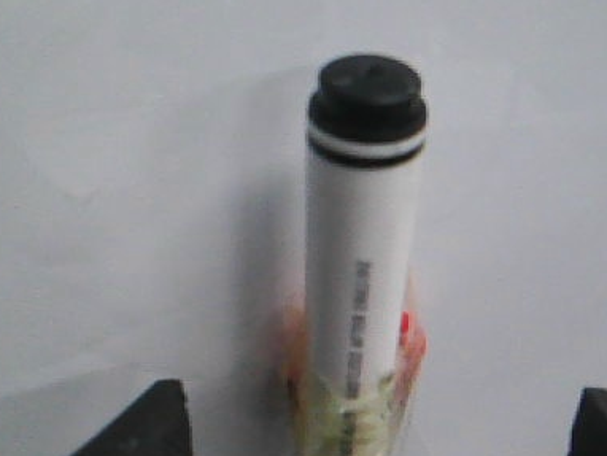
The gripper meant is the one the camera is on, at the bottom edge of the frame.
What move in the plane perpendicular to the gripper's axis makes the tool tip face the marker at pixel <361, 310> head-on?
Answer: left 0 cm; up 2 cm
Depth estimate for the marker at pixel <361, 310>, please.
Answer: 11 cm
